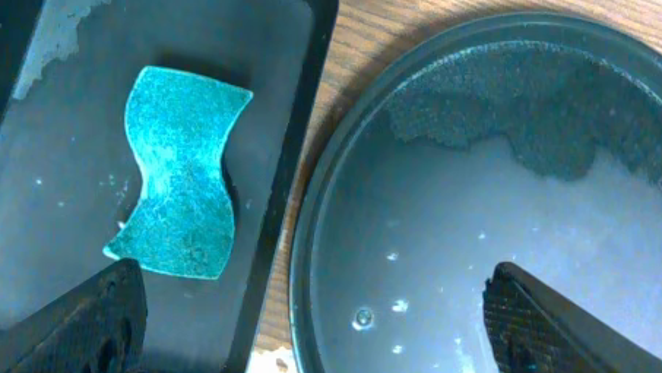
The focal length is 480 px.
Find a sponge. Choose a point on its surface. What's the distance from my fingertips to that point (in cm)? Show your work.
Where the fingertips would meet: at (311, 286), depth ≈ 9.5 cm
Sponge: at (184, 107), depth ≈ 27.6 cm
Forward = object depth - fingertip depth = 27.6 - 9.5 = 18.1 cm
Right of the fingertips ≈ -7.6 cm
Down from the fingertips ≈ -4.0 cm
Total distance = √(forward² + right² + down²) = √(18.1² + (-7.6)² + (-4.0)²) = 20.0 cm
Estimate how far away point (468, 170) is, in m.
0.334
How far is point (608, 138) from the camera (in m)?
0.355
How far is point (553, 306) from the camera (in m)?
0.075
